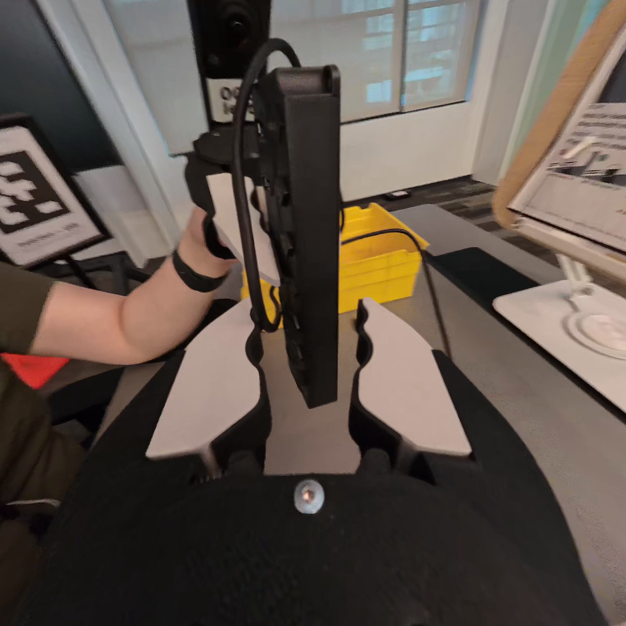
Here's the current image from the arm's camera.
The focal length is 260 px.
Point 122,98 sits 81.1 in from the camera.
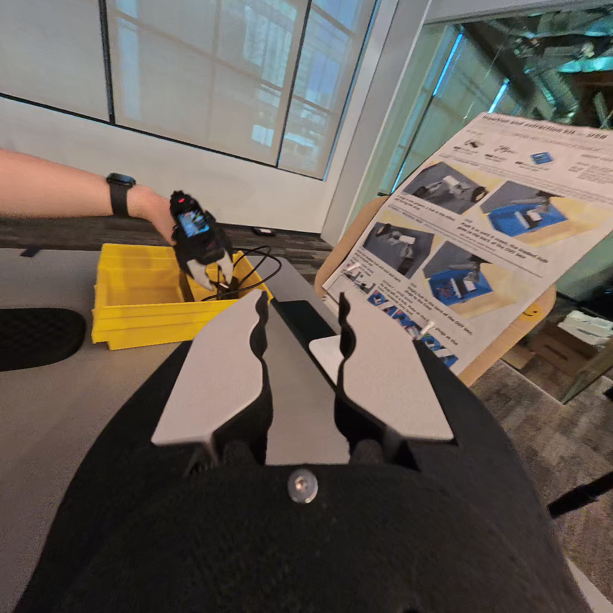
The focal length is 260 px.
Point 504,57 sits 143.9 in from the camera.
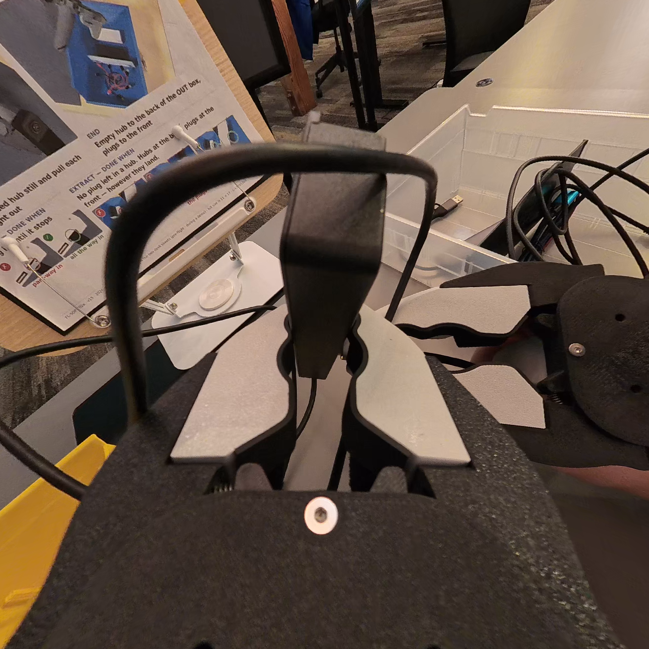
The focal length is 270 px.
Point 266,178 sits 12.4 in from the camera.
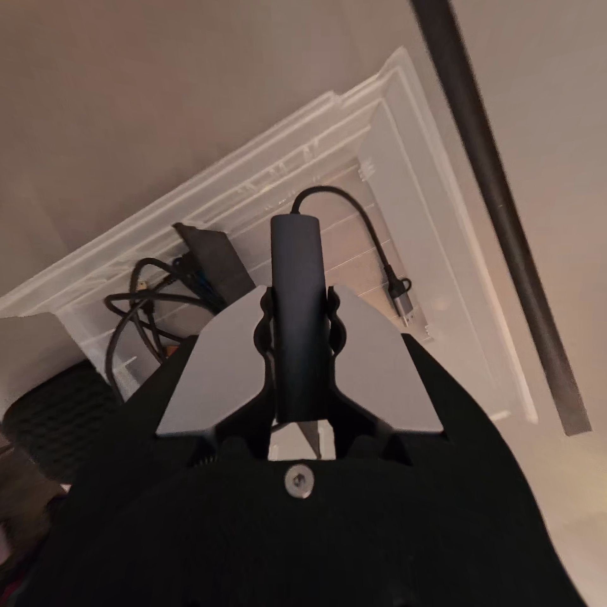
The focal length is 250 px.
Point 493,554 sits 1.6 in from the camera.
